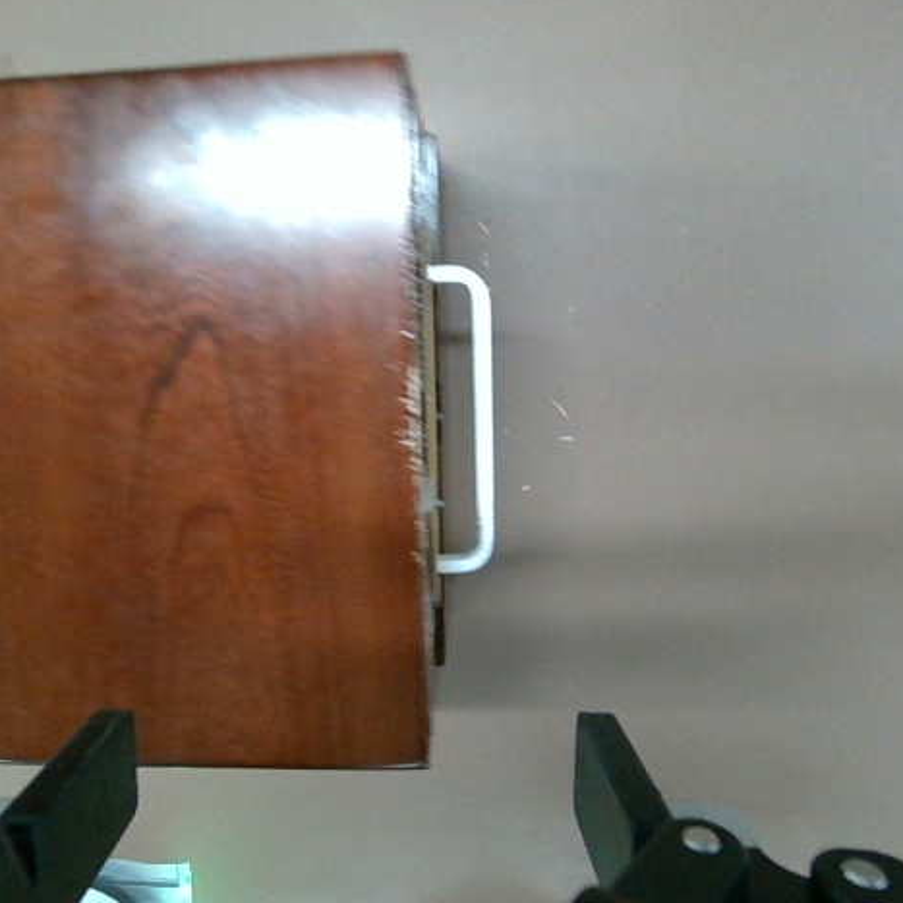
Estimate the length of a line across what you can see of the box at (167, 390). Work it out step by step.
True span ≈ 33.9 cm
Endpoints: (145, 71), (193, 764)
Apparent span = √((193 - 145)² + (764 - 71)²) = 695 px
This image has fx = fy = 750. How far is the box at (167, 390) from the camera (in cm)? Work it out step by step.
Distance = focal length · true span / apparent span = 750 · 33.9 / 695 = 36.6 cm
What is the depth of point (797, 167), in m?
0.510
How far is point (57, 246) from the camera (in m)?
0.352
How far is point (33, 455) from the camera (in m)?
0.369
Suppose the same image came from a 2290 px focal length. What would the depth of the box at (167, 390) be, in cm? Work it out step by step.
Distance = focal length · true span / apparent span = 2290 · 33.9 / 695 = 111.7 cm
